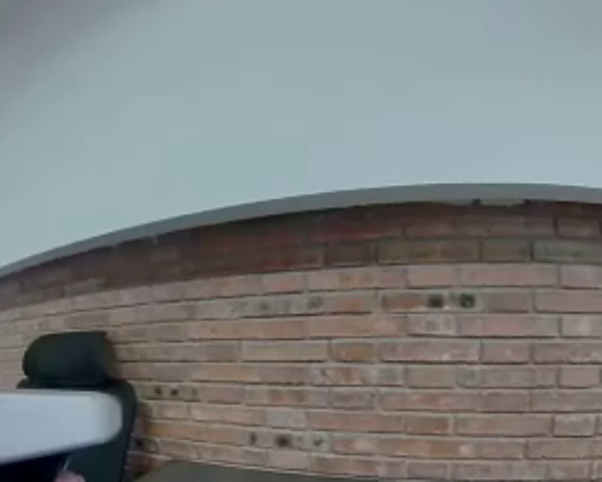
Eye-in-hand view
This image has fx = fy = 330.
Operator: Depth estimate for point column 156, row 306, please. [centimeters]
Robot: About 93.4 cm from the camera.
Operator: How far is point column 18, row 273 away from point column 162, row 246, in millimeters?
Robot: ~801 mm
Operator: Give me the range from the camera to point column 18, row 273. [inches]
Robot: The depth is 46.8 in.
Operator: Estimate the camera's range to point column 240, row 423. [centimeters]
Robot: 77.9 cm, roughly.
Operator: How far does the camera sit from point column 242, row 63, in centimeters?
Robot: Maybe 86.3 cm.
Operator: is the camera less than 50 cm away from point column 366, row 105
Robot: no
